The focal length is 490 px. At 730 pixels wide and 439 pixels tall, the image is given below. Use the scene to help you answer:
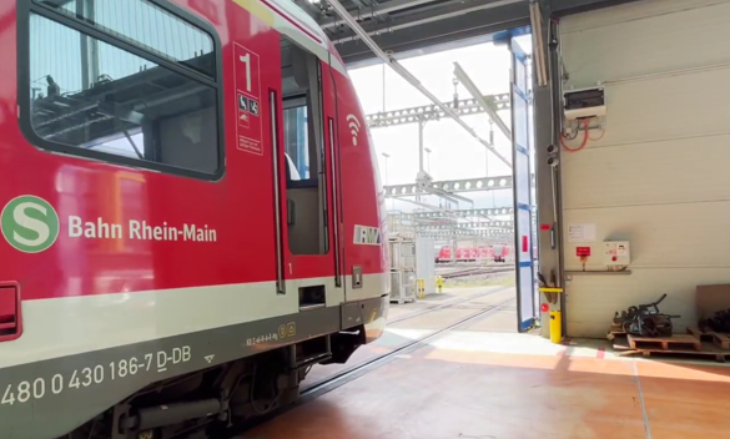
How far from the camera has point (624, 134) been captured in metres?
7.33

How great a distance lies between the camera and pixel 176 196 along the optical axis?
224 centimetres

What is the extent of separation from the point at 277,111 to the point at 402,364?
12.8 feet

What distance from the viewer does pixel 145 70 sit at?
226 cm

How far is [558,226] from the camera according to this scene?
756 centimetres

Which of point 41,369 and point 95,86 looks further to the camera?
point 95,86

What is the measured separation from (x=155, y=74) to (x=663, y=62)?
7.42 metres

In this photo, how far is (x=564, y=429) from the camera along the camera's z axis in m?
3.61

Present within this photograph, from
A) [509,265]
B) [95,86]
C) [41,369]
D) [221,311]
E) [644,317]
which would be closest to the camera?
[41,369]

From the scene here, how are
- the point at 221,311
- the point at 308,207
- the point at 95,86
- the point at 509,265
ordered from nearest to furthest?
1. the point at 95,86
2. the point at 221,311
3. the point at 308,207
4. the point at 509,265

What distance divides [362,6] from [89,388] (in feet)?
23.5

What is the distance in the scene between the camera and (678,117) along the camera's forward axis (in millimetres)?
7058

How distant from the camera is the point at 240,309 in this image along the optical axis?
2.56 m

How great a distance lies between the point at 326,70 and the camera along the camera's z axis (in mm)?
3787

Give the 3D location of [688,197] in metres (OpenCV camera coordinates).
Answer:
(4.58, -0.30, 6.94)

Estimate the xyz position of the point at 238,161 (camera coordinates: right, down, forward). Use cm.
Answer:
(-68, -31, 263)

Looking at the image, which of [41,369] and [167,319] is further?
[167,319]

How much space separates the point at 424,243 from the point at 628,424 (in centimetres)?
1055

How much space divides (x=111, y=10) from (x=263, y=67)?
96 centimetres

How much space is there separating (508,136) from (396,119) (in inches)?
114

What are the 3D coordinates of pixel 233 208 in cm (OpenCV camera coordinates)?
(-69, -5, 257)

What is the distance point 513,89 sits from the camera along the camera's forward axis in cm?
842
